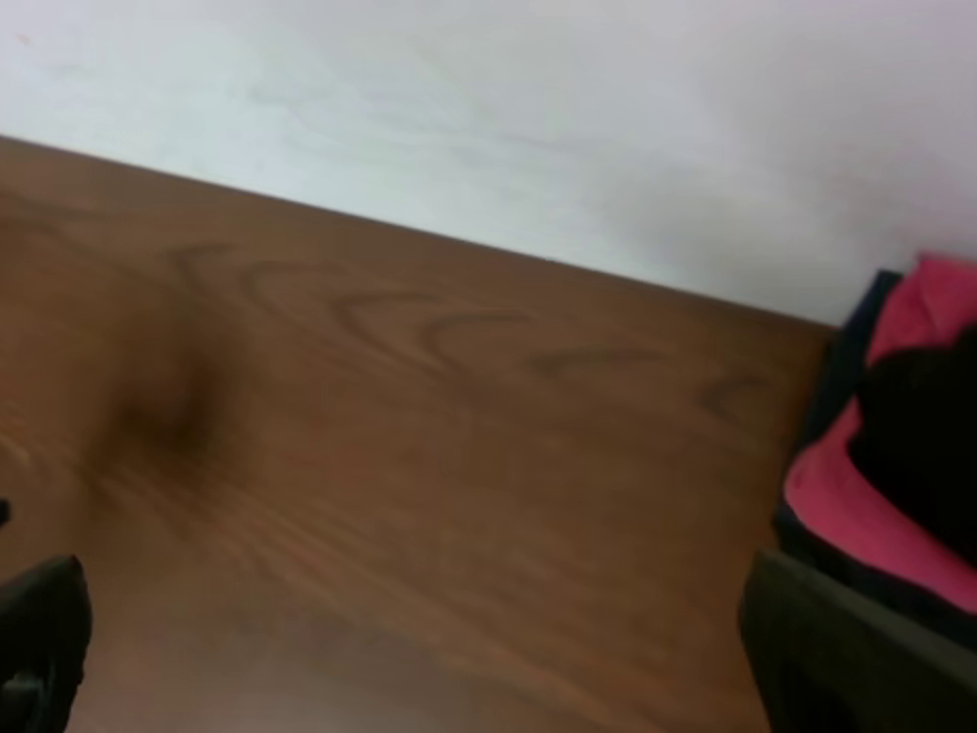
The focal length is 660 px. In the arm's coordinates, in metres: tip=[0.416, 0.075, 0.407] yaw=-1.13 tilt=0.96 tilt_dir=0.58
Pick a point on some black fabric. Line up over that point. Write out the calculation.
Black fabric: at (959, 440)
Going straight down, the gripper lands at: (525, 713)
Gap right in the image ~ 0.235 m
Gap up in the image ~ 0.119 m
Image right, in the arm's axes = (cos(yaw), sin(yaw)) = (cos(-1.13), sin(-1.13)) = (0.427, -0.904)
Image up, in the arm's axes = (-sin(yaw), cos(yaw)) = (0.904, 0.427)
Move = gap right * image right + gap up * image up = 0.235 * (0.427, -0.904) + 0.119 * (0.904, 0.427) = (0.208, -0.162) m
New position = tip + move = (0.416, 0.075) + (0.208, -0.162) = (0.624, -0.087) m
Length of the move = sqrt(0.208**2 + (-0.162)**2) = 0.264 m
Lined up before the move (within 0.02 m)? 0.264 >= 0.02, so no
